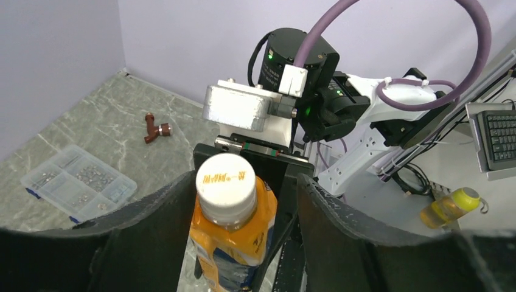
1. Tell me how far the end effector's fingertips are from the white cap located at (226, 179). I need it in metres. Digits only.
0.020
